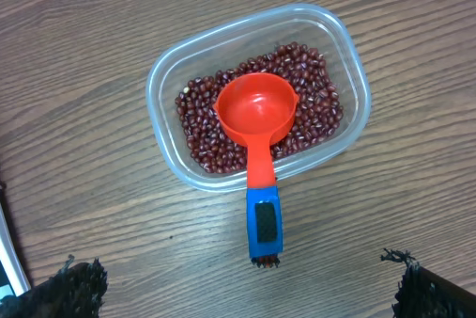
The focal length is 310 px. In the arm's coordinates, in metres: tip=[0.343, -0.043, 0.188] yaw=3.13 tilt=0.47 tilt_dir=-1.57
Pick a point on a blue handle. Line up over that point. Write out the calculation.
Blue handle: at (264, 220)
Where the gripper would land: (255, 228)
Gap right in the picture ≈ 0.006 m
Gap up in the picture ≈ 0.005 m
Picture right, in the arm's axes = (cos(yaw), sin(yaw)) = (cos(3.13), sin(3.13)) = (-1.000, 0.012)
Picture up, in the arm's axes = (-sin(yaw), cos(yaw)) = (-0.012, -1.000)
Move = gap right · picture right + gap up · picture up = 0.006 · (-1.000, 0.012) + 0.005 · (-0.012, -1.000) = (-0.006, -0.005) m
New position = tip + move = (0.343, -0.043) + (-0.006, -0.005) = (0.337, -0.048) m
Length of the move = √((-0.006)² + (-0.005)²) = 0.008 m
Already lined up (within 0.02 m)? 0.008 < 0.02, so yes
